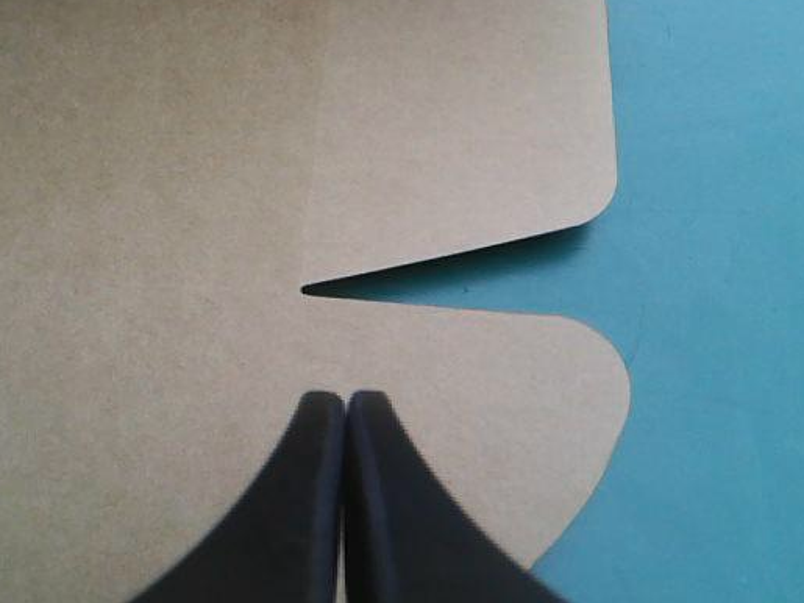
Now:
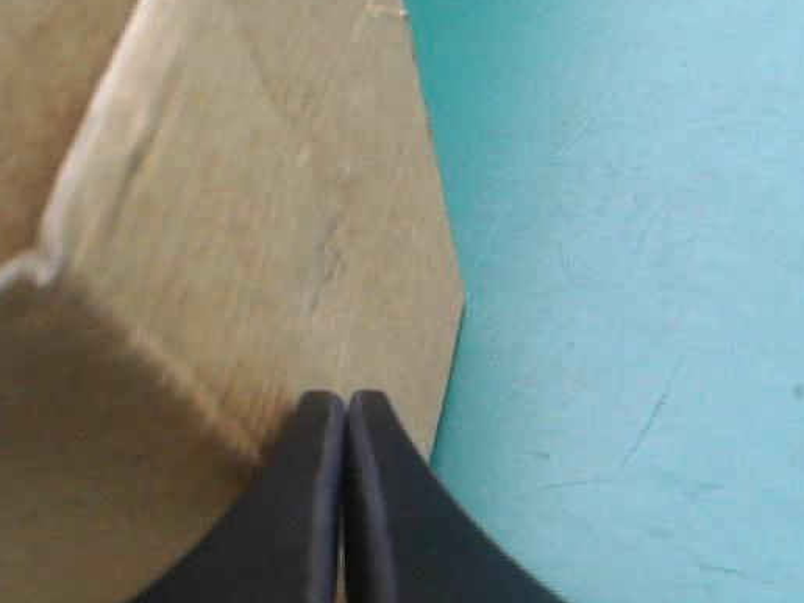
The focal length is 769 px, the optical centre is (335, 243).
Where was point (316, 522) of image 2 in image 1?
on the gripper
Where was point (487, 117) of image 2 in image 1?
out of view
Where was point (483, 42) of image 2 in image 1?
out of view
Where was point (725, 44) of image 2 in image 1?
out of view
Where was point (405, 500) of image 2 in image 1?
on the gripper
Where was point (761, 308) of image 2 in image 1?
out of view
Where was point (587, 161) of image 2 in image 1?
out of view
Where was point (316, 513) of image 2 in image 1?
on the gripper
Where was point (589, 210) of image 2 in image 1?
out of view
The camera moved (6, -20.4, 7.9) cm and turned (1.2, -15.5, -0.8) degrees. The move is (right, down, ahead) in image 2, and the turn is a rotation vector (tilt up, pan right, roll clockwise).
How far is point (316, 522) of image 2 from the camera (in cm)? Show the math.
Match in image 1: it moves with the camera, so can't triangulate
Depth: about 8.1 cm
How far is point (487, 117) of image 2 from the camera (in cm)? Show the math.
Match in image 1: out of view, so can't triangulate
Depth: about 29.3 cm
